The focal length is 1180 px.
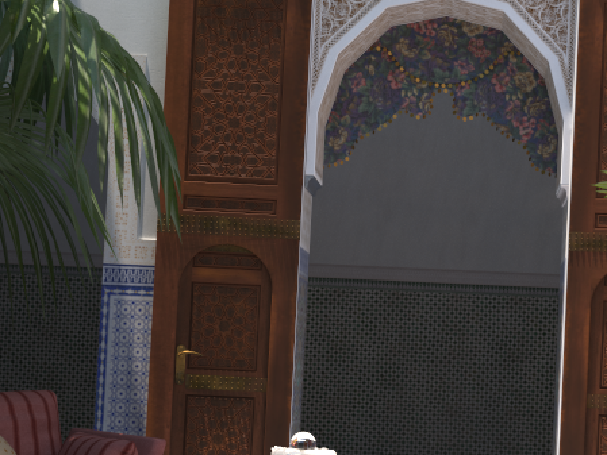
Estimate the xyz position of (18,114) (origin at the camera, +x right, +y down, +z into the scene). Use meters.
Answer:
(-1.03, -0.40, 4.47)

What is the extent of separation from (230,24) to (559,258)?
332cm

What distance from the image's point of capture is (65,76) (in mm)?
4331

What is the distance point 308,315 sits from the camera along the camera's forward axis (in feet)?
25.1

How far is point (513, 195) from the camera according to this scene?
7563 millimetres

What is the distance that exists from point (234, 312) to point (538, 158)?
4.81 ft

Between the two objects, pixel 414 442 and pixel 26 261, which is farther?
pixel 26 261

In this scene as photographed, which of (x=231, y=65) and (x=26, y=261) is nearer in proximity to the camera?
(x=231, y=65)

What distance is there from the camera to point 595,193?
4672mm

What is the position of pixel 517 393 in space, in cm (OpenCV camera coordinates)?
(136, 105, 739)

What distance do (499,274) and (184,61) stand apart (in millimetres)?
3238

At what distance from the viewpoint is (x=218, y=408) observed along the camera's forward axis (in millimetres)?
4764

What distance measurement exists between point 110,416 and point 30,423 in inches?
38.1

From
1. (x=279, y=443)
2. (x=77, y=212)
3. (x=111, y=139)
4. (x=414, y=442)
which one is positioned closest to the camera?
(x=279, y=443)

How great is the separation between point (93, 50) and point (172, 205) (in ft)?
2.28

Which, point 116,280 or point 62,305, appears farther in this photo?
point 62,305

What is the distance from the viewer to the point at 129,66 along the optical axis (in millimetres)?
3956

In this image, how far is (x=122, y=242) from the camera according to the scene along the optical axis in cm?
499

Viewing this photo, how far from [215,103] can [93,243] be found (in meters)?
3.20

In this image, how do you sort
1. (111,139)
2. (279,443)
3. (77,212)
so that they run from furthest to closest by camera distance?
(77,212), (111,139), (279,443)

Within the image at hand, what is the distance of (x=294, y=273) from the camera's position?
4.81m

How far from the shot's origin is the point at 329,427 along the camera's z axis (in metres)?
7.53

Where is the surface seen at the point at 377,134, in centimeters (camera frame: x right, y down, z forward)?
(48, -60, 773)
